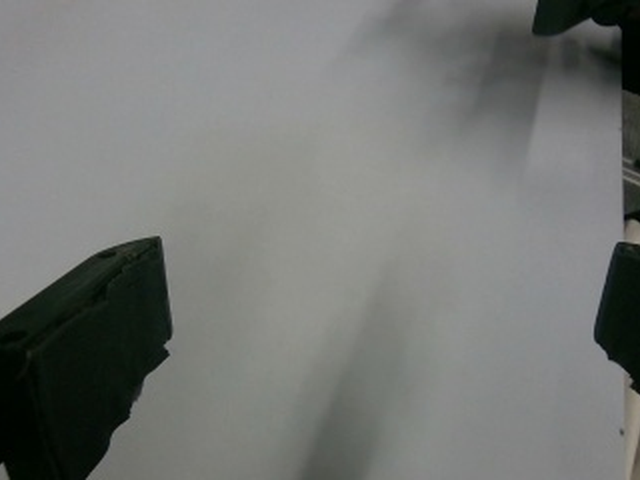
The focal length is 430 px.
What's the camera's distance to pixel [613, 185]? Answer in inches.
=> Around 9.8 inches
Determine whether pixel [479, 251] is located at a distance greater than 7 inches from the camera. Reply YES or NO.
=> YES
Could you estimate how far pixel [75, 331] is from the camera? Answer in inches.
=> Around 2.5 inches
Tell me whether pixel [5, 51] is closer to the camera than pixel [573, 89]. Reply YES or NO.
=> YES
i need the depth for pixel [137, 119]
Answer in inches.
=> Around 8.8 inches
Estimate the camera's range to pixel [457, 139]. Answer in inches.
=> Around 9.8 inches
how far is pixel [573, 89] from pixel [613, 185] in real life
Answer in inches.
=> Around 3.4 inches
